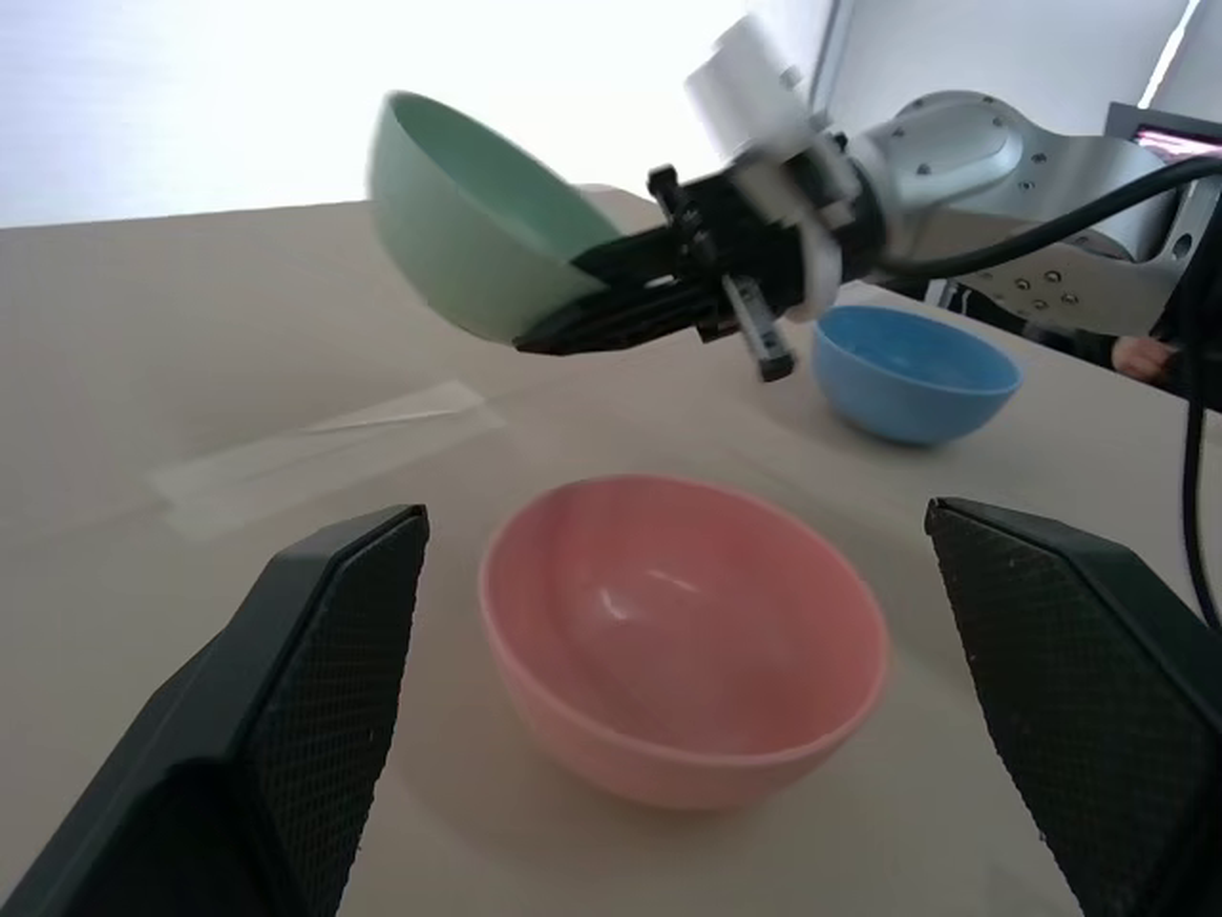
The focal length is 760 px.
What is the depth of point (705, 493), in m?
0.304
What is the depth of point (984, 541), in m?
0.088
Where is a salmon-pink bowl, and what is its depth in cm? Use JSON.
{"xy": [690, 648], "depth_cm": 28.8}
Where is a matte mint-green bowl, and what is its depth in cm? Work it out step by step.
Position in the image: (478, 224)
Edge pixels: (372, 156), (572, 297)
Size in the image = √((572 − 372)² + (297 − 156)²) = 245 px
Real size ≈ 8.7 cm
Distance = focal length × real size ÷ size in the image = 760 × 8.7 ÷ 245 = 27.0 cm
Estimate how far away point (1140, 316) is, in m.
0.278
